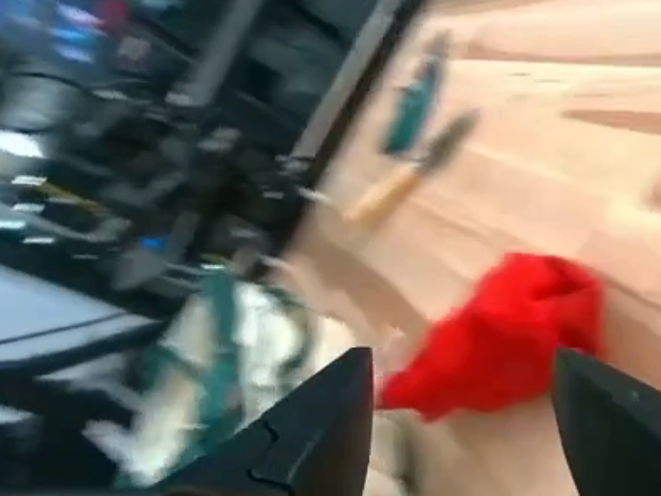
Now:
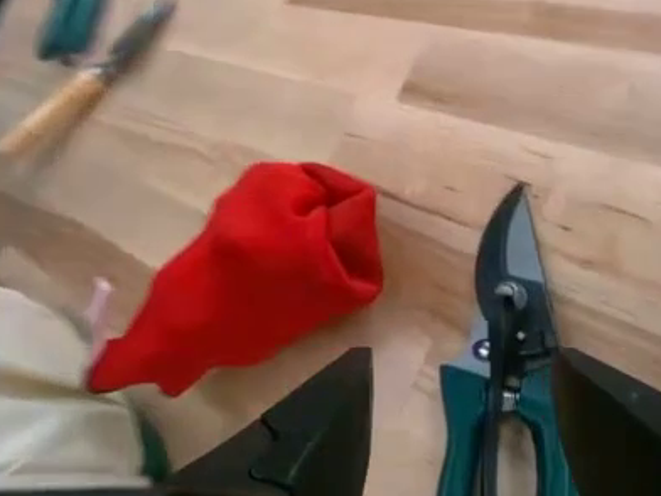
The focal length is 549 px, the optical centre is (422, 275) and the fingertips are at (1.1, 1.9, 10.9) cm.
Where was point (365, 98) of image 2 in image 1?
[615, 201]
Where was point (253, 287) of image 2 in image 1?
[493, 351]
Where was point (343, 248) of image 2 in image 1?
[567, 332]
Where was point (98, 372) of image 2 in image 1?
[386, 393]
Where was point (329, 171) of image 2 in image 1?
[569, 264]
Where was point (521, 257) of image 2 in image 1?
out of view
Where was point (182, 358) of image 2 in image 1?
[438, 395]
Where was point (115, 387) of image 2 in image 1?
[393, 407]
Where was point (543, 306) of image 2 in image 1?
out of view
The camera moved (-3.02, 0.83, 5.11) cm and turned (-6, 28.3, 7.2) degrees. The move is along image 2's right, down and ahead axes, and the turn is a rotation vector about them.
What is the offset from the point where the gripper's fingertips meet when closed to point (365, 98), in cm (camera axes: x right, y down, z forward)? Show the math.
Match in image 1: (615, 201)
Lens distortion: small
Without the rotation = (615, 201) rotated by (6, -28.3, -7.2) degrees = (323, 139)
Parallax in x = 323 - 365 = -42 px
Pixels from centre = 323 - 422 = -99 px
Depth = (focal length * move right - pixels from centre * move ahead) / parallax = (549 * (-3.02) - (-99) * 5.11) / (-42) = (-1657.98 - (-505.89)) / (-42) = -1152.09 / (-42) = 27.4 cm
Right of the camera = (x - centre x) * depth / focal length = (365 - 422) * 27.4 / 549 = -2.8 cm
Down from the camera = (y - centre y) * depth / focal length = (98 - 275) * 27.4 / 549 = -8.8 cm
Offset = (right, down, depth) - fingertips = (-2.8, -8.8, 27.4) - (1.1, 1.9, 10.9) = (-3.9, -10.7, 16.5) cm
Would the fingertips close on that exact spot? no
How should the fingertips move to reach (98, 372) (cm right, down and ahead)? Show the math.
Match in image 1: (386, 393)
Lens distortion: small
Without the rotation = (386, 393) rotated by (6, -28.3, -7.2) degrees = (98, 371)
Parallax in y = 371 - 372 = -1 px, too small to triangulate
Depth ≈ 22.0 cm
Right of the camera = (x - centre x) * depth / focal length = (98 - 422) * 22.0 / 549 = -13.0 cm
Down from the camera = (y - centre y) * depth / focal length = (372 - 275) * 22.0 / 549 = 3.9 cm
Offset = (right, down, depth) - fingertips = (-13.0, 3.9, 22.0) - (1.1, 1.9, 10.9) = (-14.1, 2.0, 11.1) cm
Would the fingertips close on that exact spot? no
